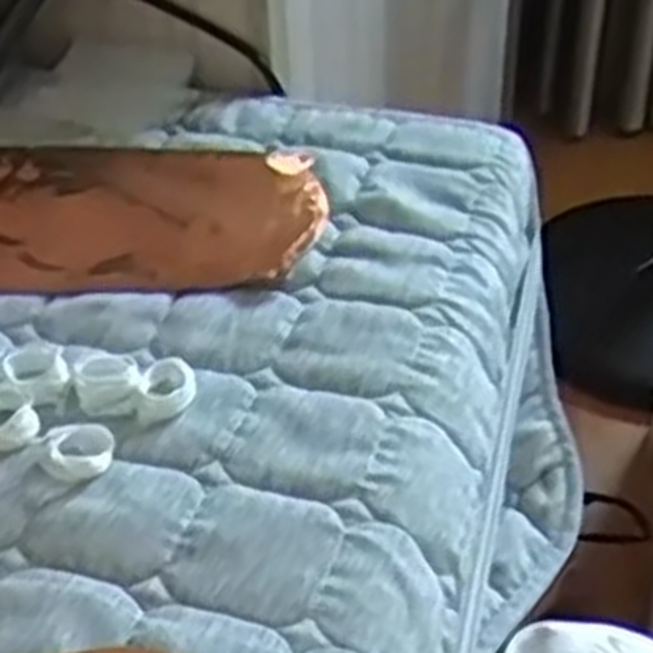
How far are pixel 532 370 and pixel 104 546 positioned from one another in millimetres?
376

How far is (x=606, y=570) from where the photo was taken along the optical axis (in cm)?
135.4

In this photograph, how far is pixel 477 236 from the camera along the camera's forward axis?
2.168 feet

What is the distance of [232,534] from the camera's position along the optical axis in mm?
505

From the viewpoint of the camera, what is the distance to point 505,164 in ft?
2.31

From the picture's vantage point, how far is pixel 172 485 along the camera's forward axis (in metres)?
0.53

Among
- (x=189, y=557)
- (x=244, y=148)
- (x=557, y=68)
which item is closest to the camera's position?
(x=189, y=557)

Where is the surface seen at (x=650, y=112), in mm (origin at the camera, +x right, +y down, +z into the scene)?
(492, -323, 1899)

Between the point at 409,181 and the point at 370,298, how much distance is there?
0.318ft

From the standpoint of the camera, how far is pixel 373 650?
47.6 cm

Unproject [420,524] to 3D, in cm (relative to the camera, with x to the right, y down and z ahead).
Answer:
(4.0, 8.5, 52.1)

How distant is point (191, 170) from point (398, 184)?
0.396ft

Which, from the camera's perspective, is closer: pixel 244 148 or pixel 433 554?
pixel 433 554

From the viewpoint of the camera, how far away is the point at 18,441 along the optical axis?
54.1 centimetres

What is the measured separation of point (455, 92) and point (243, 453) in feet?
2.71

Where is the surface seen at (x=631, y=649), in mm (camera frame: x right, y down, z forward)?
(157, 166, 628)

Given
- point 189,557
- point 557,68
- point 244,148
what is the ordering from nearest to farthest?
point 189,557, point 244,148, point 557,68

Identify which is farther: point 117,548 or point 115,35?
point 115,35

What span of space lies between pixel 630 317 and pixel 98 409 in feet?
4.15

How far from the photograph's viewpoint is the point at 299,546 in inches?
19.64

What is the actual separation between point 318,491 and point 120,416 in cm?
10.1

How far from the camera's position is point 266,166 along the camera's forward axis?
2.331ft

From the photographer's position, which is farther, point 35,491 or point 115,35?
point 115,35
